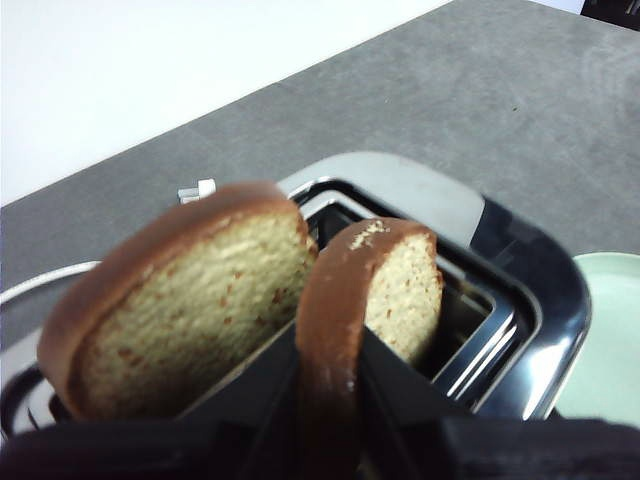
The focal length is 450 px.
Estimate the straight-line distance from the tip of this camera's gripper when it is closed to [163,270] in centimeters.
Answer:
5.7

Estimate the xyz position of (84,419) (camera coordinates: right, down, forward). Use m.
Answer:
(-0.078, 0.058, 0.147)

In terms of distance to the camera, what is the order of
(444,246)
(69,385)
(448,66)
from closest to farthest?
(69,385) < (444,246) < (448,66)

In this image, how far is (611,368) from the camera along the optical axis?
1.140ft

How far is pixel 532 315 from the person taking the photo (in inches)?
7.02

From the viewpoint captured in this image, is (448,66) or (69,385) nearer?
(69,385)

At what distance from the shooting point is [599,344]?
362 millimetres

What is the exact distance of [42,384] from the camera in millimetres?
166

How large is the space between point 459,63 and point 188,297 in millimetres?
675

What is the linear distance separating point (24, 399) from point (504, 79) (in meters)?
0.691

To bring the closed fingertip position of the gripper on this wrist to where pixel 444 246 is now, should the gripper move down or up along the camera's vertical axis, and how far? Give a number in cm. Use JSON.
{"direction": "up", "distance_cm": 2.4}

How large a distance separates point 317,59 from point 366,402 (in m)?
0.692

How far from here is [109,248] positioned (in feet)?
1.481

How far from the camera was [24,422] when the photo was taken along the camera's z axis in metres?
0.158

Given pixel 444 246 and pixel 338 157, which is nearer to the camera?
pixel 444 246

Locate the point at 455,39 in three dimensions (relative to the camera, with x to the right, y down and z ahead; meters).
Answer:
(0.215, -0.338, 0.766)

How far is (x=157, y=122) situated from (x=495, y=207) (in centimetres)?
48.0

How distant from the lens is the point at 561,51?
2.385ft

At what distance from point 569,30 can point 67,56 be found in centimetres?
77.1

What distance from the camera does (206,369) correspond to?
0.171 meters

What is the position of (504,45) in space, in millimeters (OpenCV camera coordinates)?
(289, -319, 745)

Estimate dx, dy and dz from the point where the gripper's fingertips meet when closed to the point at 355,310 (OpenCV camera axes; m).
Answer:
(0.007, -0.011, -0.029)

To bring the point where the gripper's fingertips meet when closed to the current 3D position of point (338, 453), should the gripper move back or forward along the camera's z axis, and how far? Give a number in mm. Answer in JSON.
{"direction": "back", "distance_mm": 37}

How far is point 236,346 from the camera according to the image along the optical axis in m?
0.178

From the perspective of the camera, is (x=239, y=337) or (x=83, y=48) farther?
(x=83, y=48)

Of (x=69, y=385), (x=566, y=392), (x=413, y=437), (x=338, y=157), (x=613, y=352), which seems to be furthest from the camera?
(x=613, y=352)

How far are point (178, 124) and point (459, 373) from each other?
536mm
